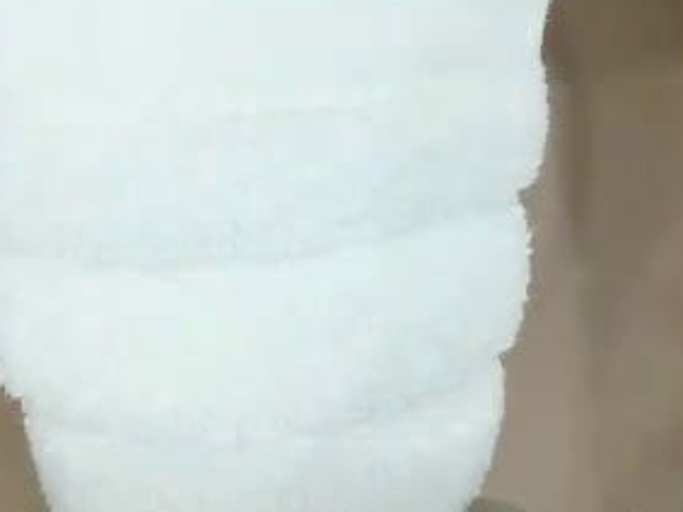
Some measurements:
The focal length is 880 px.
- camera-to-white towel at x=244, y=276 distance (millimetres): 77
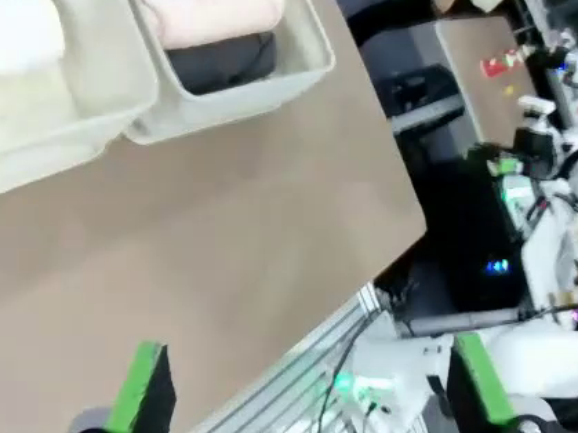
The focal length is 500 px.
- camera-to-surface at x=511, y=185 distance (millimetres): 1707
